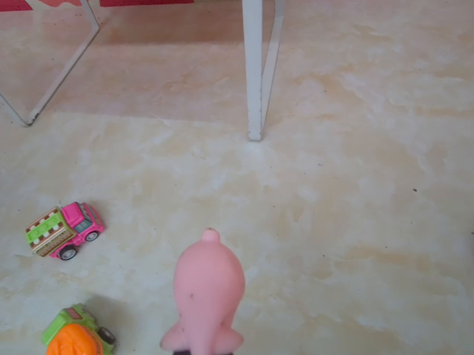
**Question:** Any idea how wide the pink truck at <71, 225> is?
**Answer:** 1.5 in

**Question:** Which of the pink pig and the pink truck at <71, 225> is at the front, depth-wise?
**Answer:** the pink pig

**Question:** How far does the pink truck at <71, 225> sit from the pink pig at <209, 280>?
**Answer:** 6.5 in

